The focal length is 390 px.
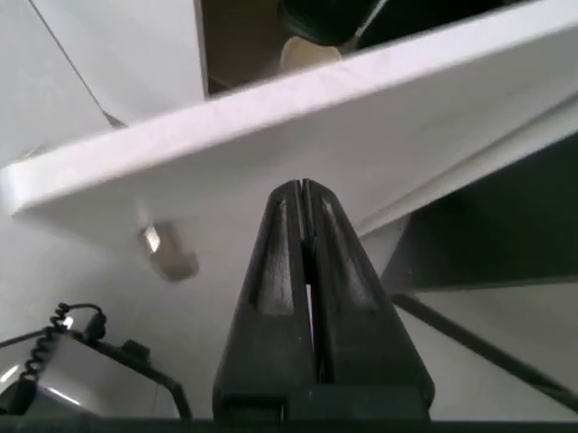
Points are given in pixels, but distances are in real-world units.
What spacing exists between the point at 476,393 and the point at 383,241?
0.42m

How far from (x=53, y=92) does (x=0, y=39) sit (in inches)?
9.30

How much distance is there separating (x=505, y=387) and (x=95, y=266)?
3.337 ft

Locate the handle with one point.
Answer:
(166, 245)

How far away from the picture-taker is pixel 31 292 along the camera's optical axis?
879mm

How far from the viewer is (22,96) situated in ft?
3.29

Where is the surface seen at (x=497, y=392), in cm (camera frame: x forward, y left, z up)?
(94.1, -49.5, -41.9)

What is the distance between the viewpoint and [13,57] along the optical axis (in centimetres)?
103.1

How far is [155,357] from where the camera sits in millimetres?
874

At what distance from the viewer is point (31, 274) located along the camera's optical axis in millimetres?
887

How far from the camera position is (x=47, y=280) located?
888 mm

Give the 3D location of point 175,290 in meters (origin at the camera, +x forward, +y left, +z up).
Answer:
(0.904, 0.265, -0.172)

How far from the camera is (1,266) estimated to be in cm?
88.5

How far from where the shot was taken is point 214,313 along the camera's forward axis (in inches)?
35.68

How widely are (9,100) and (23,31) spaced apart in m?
0.21
